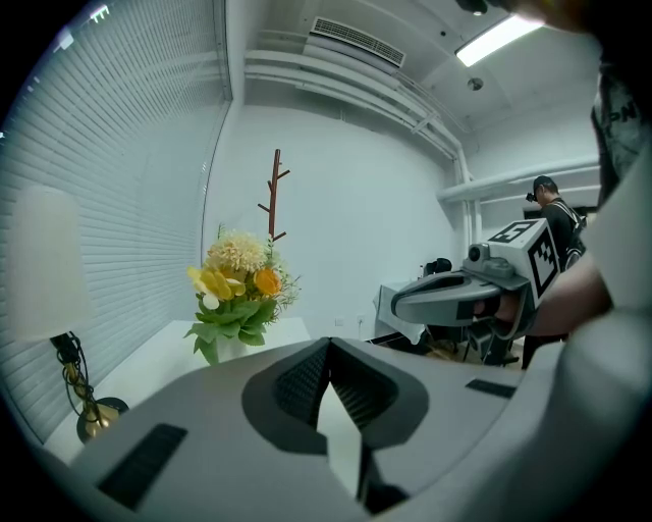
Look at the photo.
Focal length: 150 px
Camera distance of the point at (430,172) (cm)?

Depth: 177.1cm.

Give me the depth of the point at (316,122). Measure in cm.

About 126.8cm.

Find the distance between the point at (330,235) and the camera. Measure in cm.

Estimated at 138.1cm.

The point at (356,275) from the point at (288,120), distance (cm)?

Around 169.3cm, point to point.

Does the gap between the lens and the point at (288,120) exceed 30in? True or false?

true

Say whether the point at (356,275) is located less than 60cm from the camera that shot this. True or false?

false

